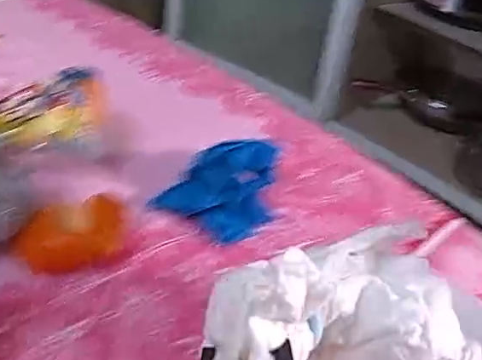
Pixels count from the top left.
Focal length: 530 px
The arm must reach the orange wrapper near (72, 235), starting from the crumpled white tissue wad near (370, 311); which direction across the image is that, right or left?
A: left
B: right
A

To push the blue glove near (225, 184) away from the orange wrapper near (72, 235), which side of the blue glove near (225, 184) does my hand go on, right or left, from the camera's view?
A: left
B: right
A

To hold on to the crumpled white tissue wad near (370, 311) for as long as possible while panning, which way should the camera go, right or left?
A: right
B: left
A

With pixel rows counted downward from the top edge, which has the smaller row number, the blue glove near (225, 184) or the crumpled white tissue wad near (370, 311)?
A: the crumpled white tissue wad
B: the blue glove
B

If you read the image row by row starting at the top edge, which of the orange wrapper near (72, 235) or the crumpled white tissue wad near (370, 311) comes up first?
A: the orange wrapper
B: the crumpled white tissue wad
A

